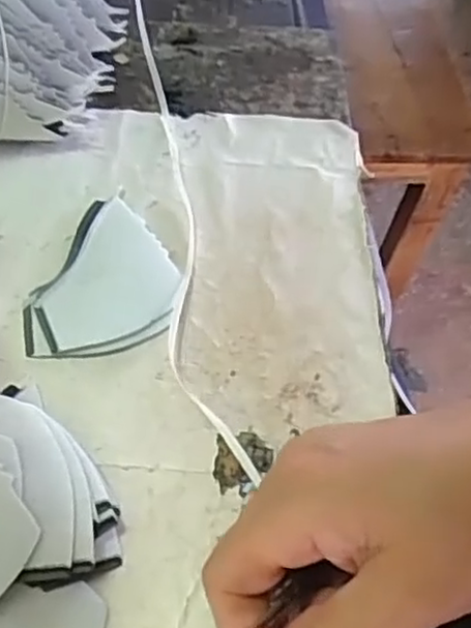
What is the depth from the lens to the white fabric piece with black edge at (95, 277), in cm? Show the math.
Edges: (102, 200), (102, 356)
Actual span across the view ≈ 7.6 cm
Apparent span = 356 - 200 = 156 px
Focal length ≈ 740 px
Depth = focal length * actual span / apparent span = 740 * 7.6 / 156 = 36.1 cm
